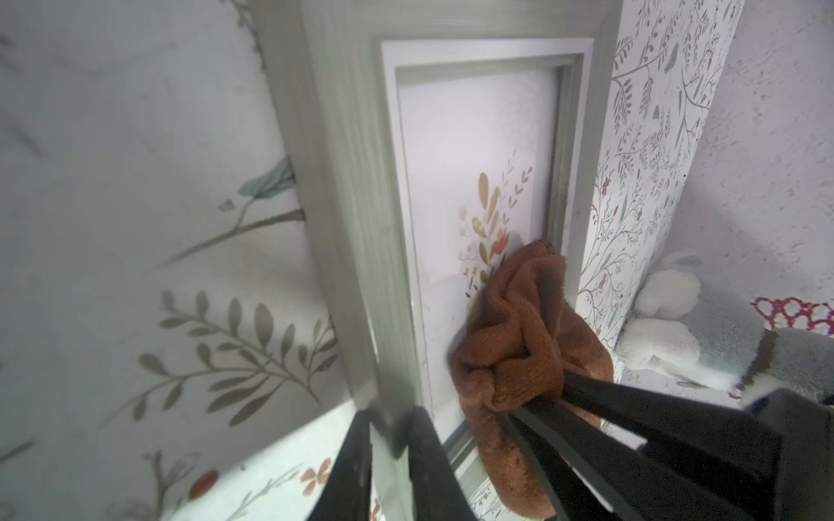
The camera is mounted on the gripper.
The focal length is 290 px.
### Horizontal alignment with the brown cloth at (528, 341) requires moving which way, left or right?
Right.

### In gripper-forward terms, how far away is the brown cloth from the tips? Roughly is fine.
Around 3 cm.

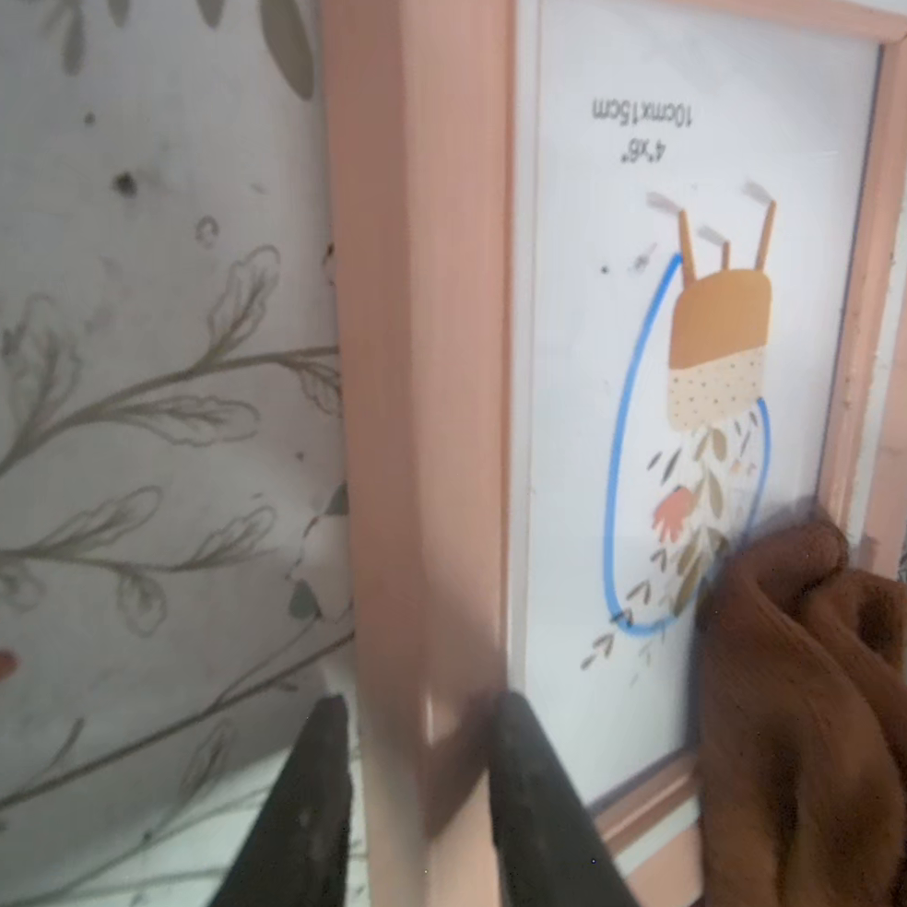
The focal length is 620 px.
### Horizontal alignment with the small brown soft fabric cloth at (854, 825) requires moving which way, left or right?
Right.

